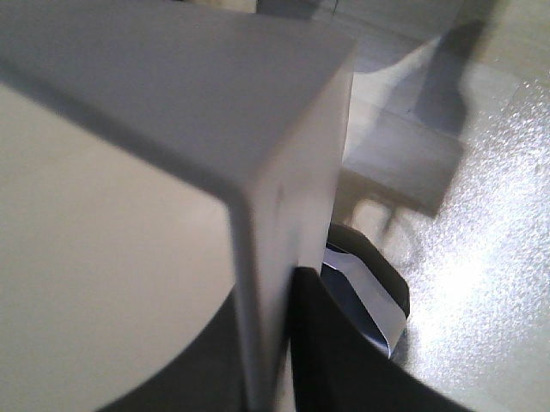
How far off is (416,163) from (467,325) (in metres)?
0.31

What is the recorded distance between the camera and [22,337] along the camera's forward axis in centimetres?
25.1

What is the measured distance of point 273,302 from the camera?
10.3cm

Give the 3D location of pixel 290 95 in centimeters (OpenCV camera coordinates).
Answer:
(0.3, -2.5, 11.1)

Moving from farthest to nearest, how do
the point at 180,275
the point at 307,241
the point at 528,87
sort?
1. the point at 528,87
2. the point at 180,275
3. the point at 307,241

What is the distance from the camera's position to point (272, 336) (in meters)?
0.10

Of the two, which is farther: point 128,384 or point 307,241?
point 128,384

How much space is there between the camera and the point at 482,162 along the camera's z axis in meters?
0.73

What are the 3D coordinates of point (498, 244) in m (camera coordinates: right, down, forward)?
(0.374, 0.088, 0.729)

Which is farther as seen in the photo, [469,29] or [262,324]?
[469,29]

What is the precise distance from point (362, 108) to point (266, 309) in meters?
0.77

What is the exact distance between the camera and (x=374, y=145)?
0.82m

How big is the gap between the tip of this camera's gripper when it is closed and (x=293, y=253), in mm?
13

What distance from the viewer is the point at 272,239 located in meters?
0.09

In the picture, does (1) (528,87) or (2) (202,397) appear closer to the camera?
(2) (202,397)

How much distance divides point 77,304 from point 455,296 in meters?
0.69

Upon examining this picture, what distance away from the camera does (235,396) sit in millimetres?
61

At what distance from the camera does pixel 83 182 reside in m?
0.34

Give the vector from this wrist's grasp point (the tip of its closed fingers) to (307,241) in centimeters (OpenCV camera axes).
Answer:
(1.0, -1.2, 3.0)

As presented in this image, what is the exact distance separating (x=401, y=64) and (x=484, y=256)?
368 millimetres

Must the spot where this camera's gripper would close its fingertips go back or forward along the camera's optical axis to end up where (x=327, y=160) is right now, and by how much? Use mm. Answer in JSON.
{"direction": "forward", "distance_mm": 38}

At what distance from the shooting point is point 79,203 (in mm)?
328

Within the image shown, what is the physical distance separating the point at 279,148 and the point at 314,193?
62mm

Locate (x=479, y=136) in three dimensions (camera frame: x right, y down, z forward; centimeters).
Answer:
(34.3, -9.5, 73.3)

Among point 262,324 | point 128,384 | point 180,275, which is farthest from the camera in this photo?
point 180,275

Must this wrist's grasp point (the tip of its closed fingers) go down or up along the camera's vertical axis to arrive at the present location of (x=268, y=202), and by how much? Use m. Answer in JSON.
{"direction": "up", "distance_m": 0.028}
